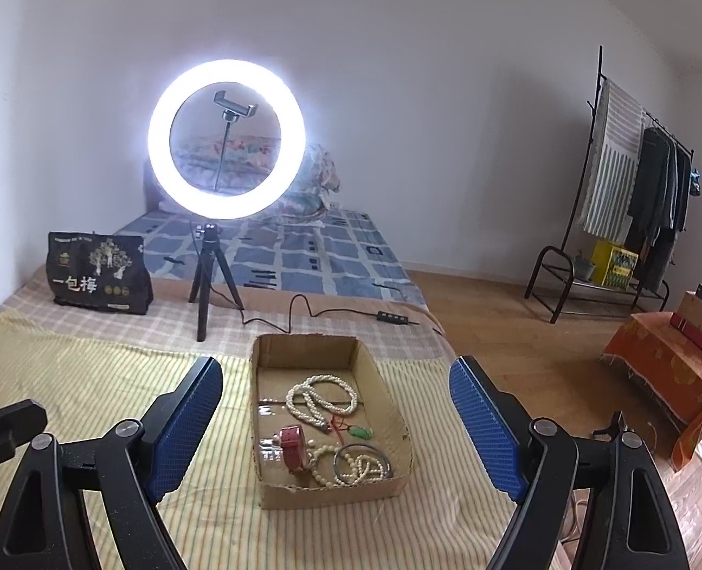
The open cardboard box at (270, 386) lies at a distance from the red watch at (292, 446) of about 16 cm.
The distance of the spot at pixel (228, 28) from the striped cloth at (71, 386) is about 176 cm.
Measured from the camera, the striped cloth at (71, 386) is 34 cm away.
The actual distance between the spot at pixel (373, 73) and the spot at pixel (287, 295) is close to 137 cm.
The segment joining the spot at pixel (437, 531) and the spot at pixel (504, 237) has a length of 200 cm.
